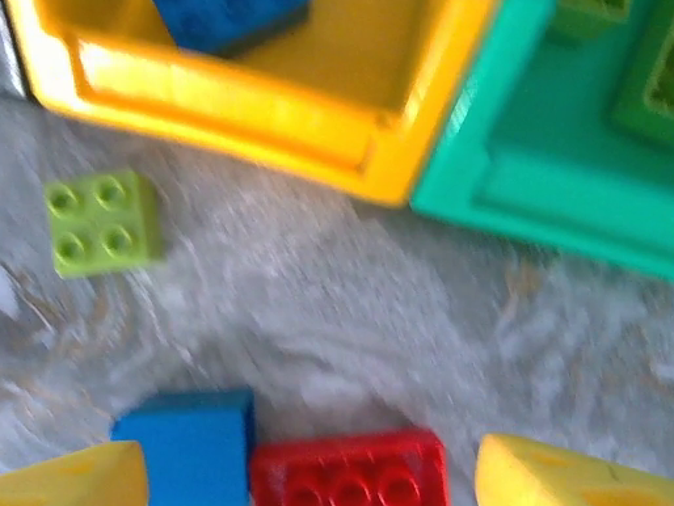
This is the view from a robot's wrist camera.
| closest between the blue brick at <184, 450> and pixel <75, 489> | Pixel <75, 489>. |
| estimated depth of the long red brick at <350, 489> | 17 centimeters. |
| sensor-to-pixel <17, 505> distance | 7 centimeters. |
| depth reading for pixel <321, 351> | 19 centimeters. |
| sensor-to-pixel <380, 60> distance | 19 centimeters. |
